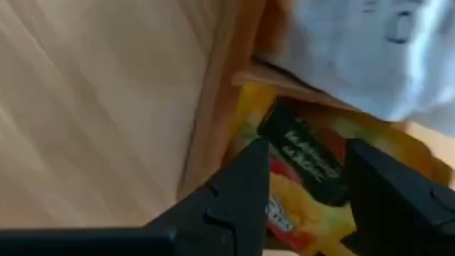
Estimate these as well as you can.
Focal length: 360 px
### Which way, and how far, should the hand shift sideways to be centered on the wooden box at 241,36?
For the fingers to line up with the wooden box at 241,36, the hand should shift 25 millimeters left.

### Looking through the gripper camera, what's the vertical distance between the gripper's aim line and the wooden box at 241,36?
The tool-frame vertical offset from the gripper line to the wooden box at 241,36 comes out to 28 millimeters up.

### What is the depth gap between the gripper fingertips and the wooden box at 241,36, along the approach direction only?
In the gripper's forward direction, the gap from the tips to the wooden box at 241,36 measures 36 millimeters.

